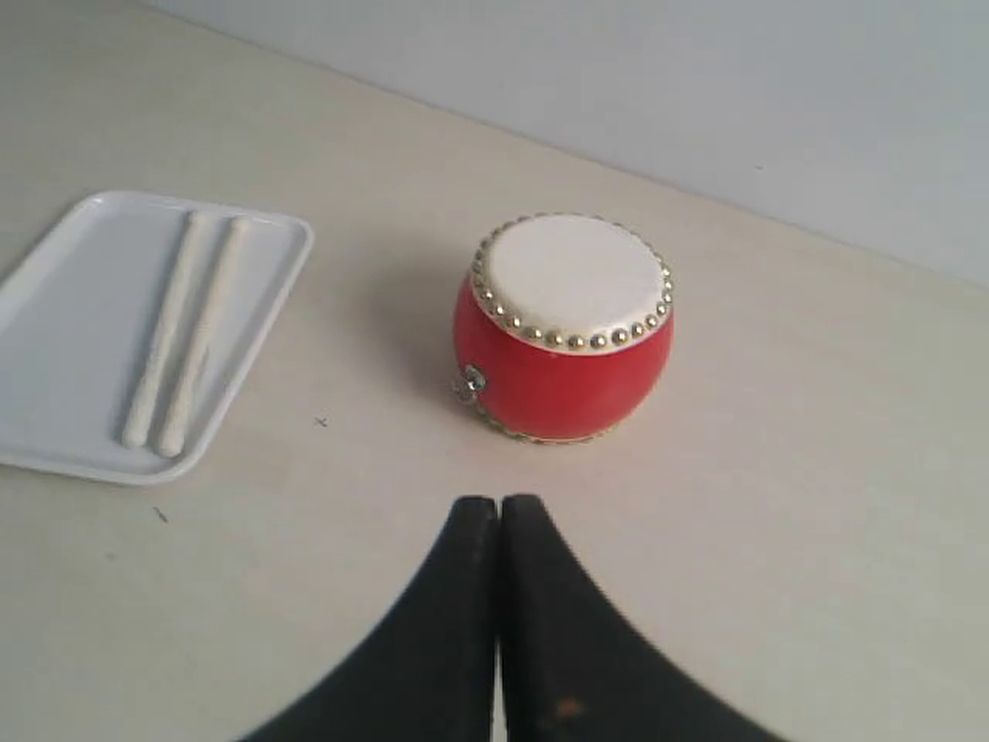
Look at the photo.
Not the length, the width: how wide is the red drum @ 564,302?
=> 12.7 cm wide.
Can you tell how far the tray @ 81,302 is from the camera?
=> I'd estimate 54.6 cm.
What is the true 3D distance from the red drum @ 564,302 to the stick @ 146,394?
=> It comes to 27.7 cm.
